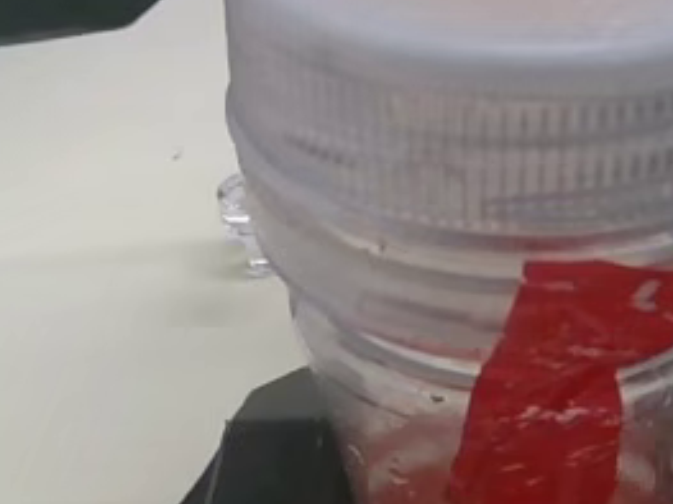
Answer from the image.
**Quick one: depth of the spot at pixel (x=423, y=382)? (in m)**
around 0.060 m

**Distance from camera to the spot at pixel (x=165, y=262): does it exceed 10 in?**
yes

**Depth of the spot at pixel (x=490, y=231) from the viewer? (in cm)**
around 5.2 cm

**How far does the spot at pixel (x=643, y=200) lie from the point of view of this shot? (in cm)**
around 5.3 cm

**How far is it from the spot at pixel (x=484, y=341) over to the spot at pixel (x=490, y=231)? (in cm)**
around 0.7 cm

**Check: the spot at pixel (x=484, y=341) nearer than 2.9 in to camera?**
yes

